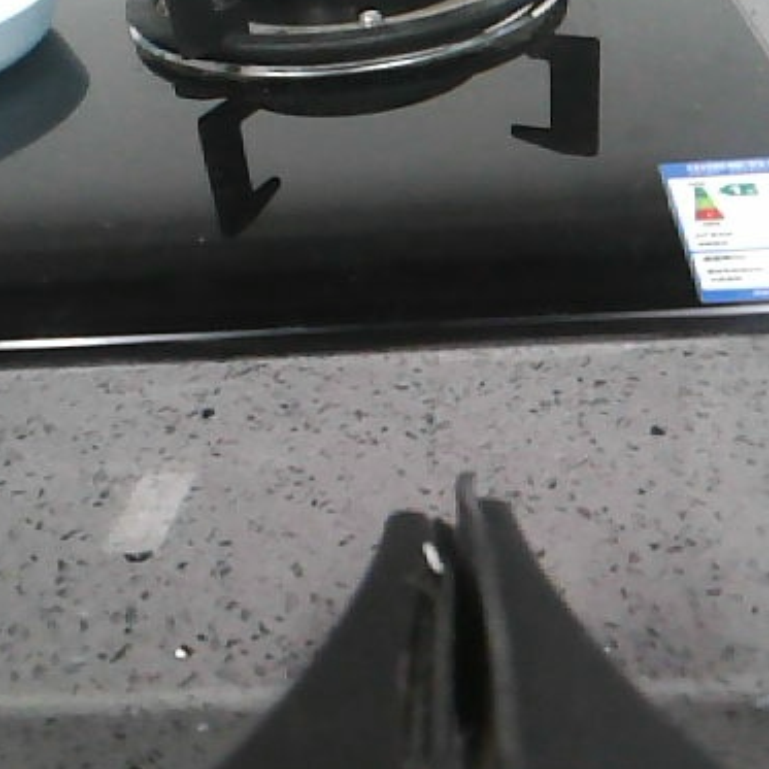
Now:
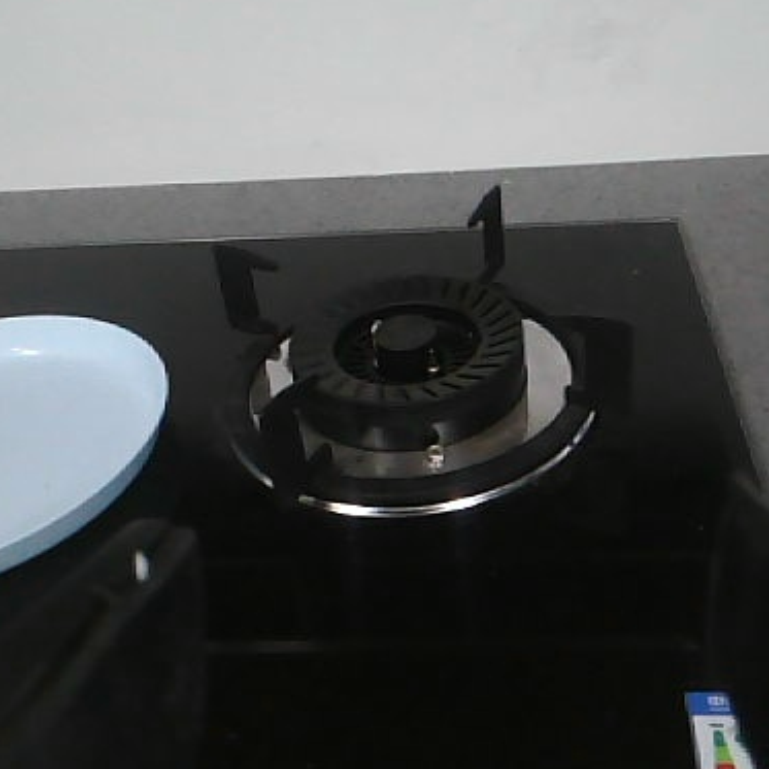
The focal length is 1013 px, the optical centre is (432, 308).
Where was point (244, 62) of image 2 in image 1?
out of view
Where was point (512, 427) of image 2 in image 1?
[461, 1]
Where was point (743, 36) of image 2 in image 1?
out of view
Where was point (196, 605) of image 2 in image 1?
on the gripper
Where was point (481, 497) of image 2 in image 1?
[423, 54]
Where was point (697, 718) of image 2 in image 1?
[674, 180]
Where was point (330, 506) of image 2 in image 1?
[245, 70]
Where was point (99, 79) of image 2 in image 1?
out of view
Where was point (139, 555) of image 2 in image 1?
on the gripper
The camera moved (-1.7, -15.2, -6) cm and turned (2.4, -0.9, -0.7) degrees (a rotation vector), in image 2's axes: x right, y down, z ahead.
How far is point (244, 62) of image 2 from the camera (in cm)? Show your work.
In image 1: out of view, so can't triangulate
Depth by eye ≈ 69.6 cm
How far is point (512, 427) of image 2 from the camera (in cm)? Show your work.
In image 1: (461, 1)
Lens distortion: small
Without the rotation = (461, 1) rotated by (-2.4, 0.9, 0.7) degrees = (480, 47)
Parallax in y = 47 - 427 = -380 px
Pixels from centre = 47 - 308 = -261 px
Depth = (focal length * move down - pixels from centre * move ahead) / parallax = (1013 * (-15.2) - (-261) * (-6)) / (-380) = (-15397.6 - 1566) / (-380) = -16963.6 / (-380) = 44.6 cm
